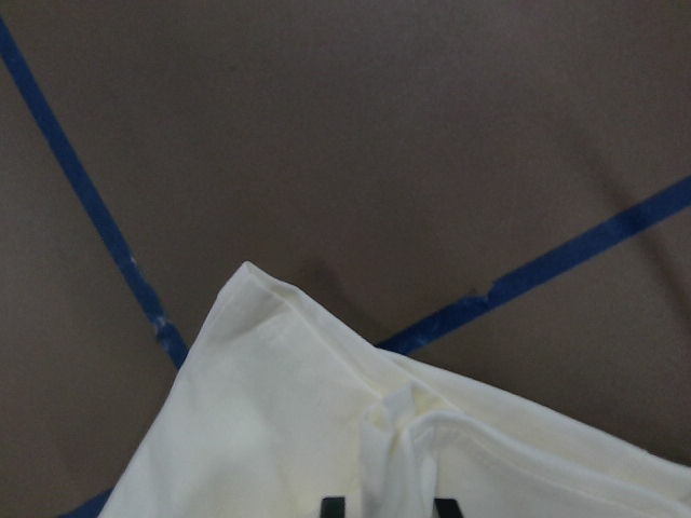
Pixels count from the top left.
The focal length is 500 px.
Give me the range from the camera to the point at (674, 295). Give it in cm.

18.7

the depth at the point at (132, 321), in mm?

234

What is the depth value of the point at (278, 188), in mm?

216

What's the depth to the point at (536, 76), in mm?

193

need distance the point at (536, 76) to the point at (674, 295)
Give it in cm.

9.8

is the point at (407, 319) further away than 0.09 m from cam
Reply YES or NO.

YES.

